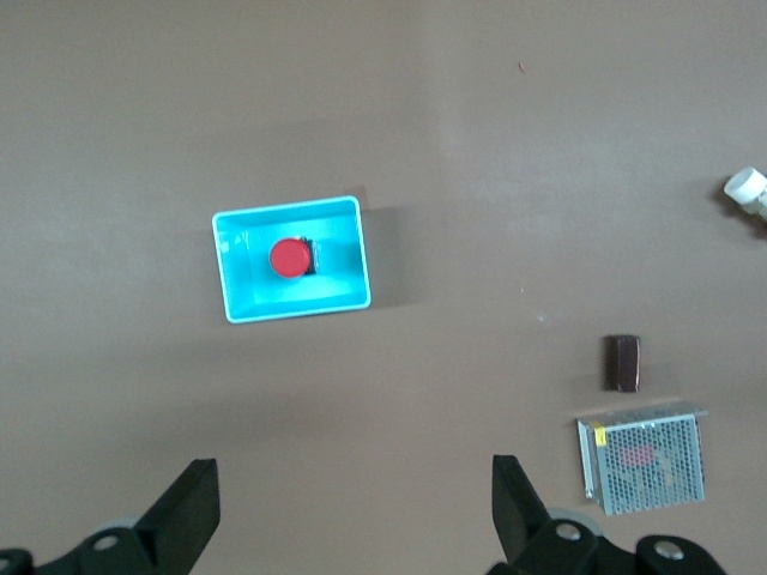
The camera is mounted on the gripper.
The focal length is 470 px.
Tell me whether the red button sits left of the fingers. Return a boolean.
True
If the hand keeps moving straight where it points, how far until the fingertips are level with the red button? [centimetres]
28.6 cm.
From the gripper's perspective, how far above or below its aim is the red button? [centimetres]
7.4 cm up.
